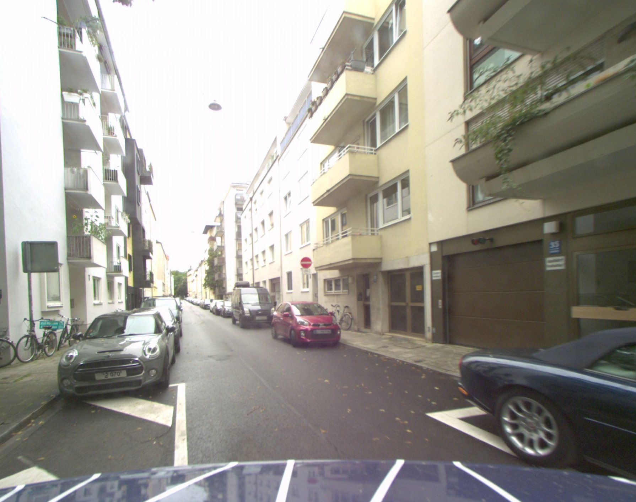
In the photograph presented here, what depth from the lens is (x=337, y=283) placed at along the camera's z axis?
56.7 feet

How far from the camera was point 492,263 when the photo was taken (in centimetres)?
799

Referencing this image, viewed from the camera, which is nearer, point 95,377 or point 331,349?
point 95,377

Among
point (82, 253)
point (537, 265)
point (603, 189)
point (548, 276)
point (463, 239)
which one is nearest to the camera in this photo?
point (603, 189)

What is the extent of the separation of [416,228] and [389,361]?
409 cm

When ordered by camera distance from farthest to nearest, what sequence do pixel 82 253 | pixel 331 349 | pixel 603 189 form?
pixel 82 253, pixel 331 349, pixel 603 189

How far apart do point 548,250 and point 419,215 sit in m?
3.80

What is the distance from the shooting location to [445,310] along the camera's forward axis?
29.7 ft

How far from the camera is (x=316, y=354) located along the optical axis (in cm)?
941

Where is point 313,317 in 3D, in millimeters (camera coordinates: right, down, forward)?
(-196, 2548, 12068)

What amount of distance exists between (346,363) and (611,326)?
5009 mm

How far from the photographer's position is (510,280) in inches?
297

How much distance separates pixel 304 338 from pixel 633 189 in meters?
7.66

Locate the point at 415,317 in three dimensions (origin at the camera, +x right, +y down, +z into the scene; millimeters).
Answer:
(3074, 2166, 10395)

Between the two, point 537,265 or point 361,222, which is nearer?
point 537,265

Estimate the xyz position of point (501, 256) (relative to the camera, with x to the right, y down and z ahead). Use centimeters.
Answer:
(412, 18, 778)

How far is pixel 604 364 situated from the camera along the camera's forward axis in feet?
8.78

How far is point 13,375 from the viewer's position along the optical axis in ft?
21.7

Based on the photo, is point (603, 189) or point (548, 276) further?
point (548, 276)

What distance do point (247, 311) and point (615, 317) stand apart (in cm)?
1427

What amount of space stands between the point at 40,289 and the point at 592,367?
1223 cm

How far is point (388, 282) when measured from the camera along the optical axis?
466 inches

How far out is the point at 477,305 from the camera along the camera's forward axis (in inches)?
324
